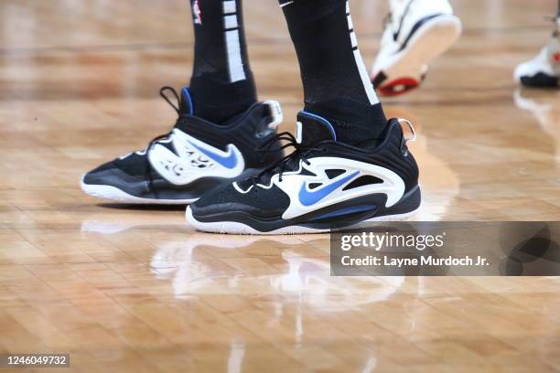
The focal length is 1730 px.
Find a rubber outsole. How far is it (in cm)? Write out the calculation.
Position in the image: (282, 230)
Opposite edges: (194, 227), (419, 208)
Size in pixels = sqrt((419 - 194)^2 + (227 - 208)^2) = 226 px
Physical size ≈ 31.2 cm
Distance from the camera = focal length * physical size / size in pixels = 1730 * 31.2 / 226 = 238.8 cm
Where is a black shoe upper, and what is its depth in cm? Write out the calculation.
Position in the image: (306, 151)
Opposite edges: (190, 207), (404, 140)
Size in pixels = sqrt((404 - 190)^2 + (207 - 140)^2) = 224 px
Physical size ≈ 31.2 cm
Distance from the camera = focal length * physical size / size in pixels = 1730 * 31.2 / 224 = 241.0 cm
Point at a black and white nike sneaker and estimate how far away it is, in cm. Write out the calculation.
Position in the image: (317, 186)
Opposite edges: (187, 216), (415, 163)
Size in pixels = sqrt((415 - 187)^2 + (216 - 163)^2) = 234 px
Physical size ≈ 32.5 cm
Distance from the camera = focal length * physical size / size in pixels = 1730 * 32.5 / 234 = 240.3 cm
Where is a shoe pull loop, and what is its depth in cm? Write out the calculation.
Position in the image: (404, 137)
Opposite edges: (406, 119), (406, 155)
Size in pixels = 155 - 119 = 36 px
Physical size ≈ 5.2 cm
Distance from the camera = focal length * physical size / size in pixels = 1730 * 5.2 / 36 = 249.9 cm
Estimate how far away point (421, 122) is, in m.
3.19
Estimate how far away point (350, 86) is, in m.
2.41
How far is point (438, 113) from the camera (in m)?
3.29
